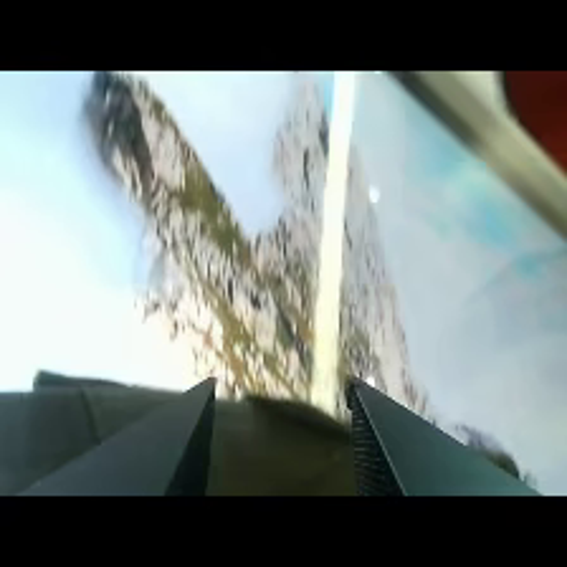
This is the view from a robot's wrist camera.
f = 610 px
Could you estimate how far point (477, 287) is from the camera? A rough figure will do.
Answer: 66 cm
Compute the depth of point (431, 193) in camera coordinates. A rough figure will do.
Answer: 65 cm
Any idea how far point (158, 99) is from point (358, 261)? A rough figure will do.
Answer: 21 cm
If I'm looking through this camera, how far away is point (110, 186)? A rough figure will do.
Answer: 36 cm
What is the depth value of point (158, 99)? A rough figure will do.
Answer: 41 cm
